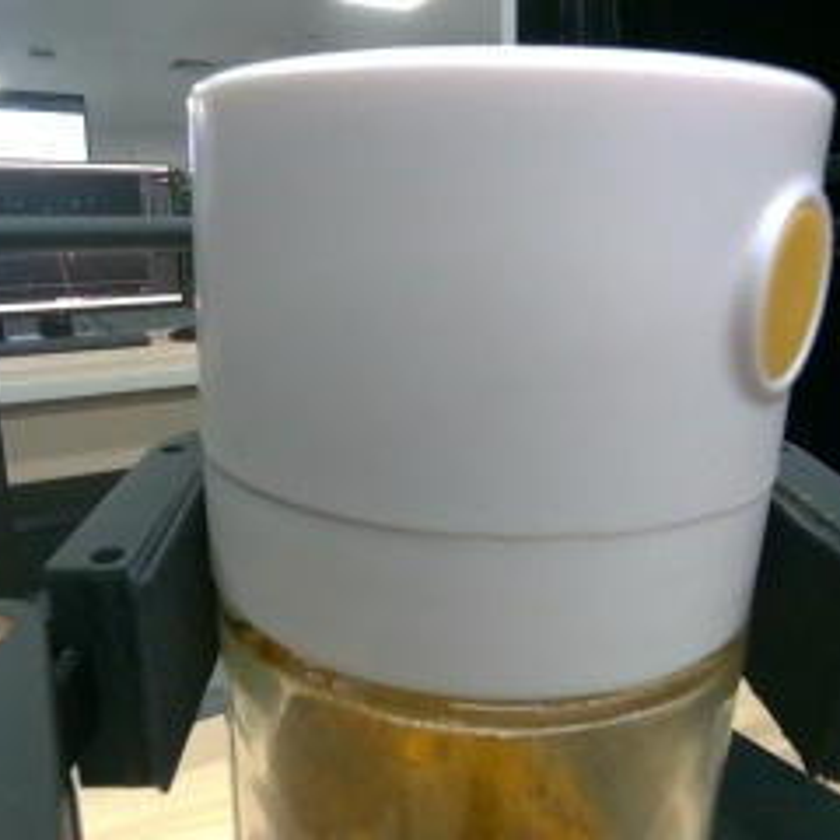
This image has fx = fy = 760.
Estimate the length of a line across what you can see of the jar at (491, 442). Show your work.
Physical size ≈ 5.4 cm
Opposite edges: (204, 442), (782, 442)
Size in pixels = 782 - 204 = 578 px
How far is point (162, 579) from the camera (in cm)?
7.2
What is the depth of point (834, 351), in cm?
110.8
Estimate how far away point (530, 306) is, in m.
0.05
